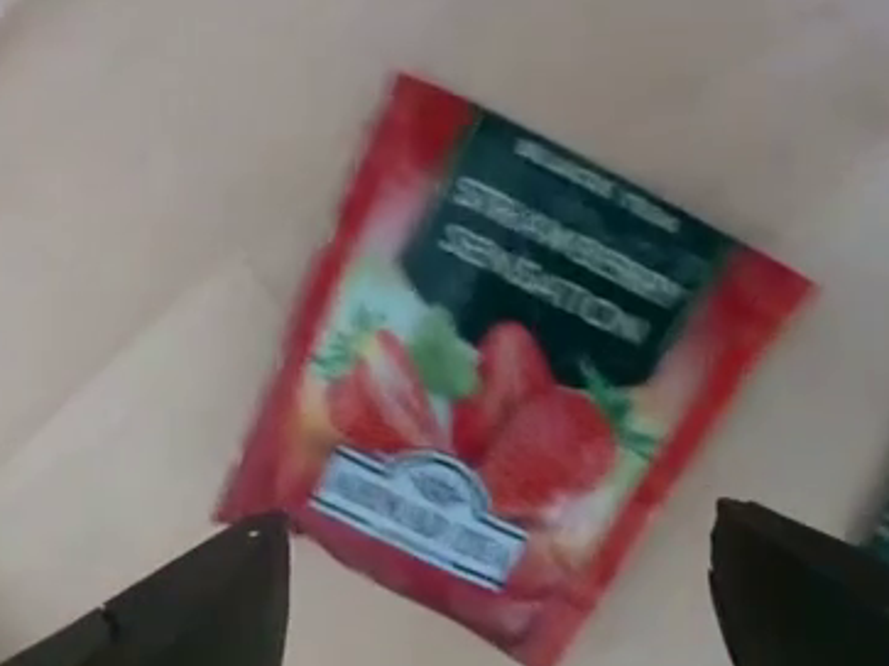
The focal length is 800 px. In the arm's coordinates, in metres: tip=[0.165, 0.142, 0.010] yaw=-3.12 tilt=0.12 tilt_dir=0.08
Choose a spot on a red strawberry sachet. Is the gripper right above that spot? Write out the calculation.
Red strawberry sachet: at (537, 321)
Going straight down, the gripper lands at: (497, 483)
Offset right in the picture: about 0.006 m
Offset up in the picture: about 0.026 m
Picture right, in the arm's axes = (cos(yaw), sin(yaw)) = (cos(-3.12), sin(-3.12)) = (-1.000, -0.022)
Picture up, in the arm's axes = (-sin(yaw), cos(yaw)) = (0.022, -1.000)
Move = offset right * picture right + offset up * picture up = 0.006 * (-1.000, -0.022) + 0.026 * (0.022, -1.000) = (-0.005, -0.026) m
Goal = tip + move = (0.165, 0.142) + (-0.005, -0.026) = (0.160, 0.116) m
Distance to move = sqrt((-0.005)^2 + (-0.026)^2) = 0.026 m
Lined up (within 0.02 m)? 0.026 >= 0.02, so no
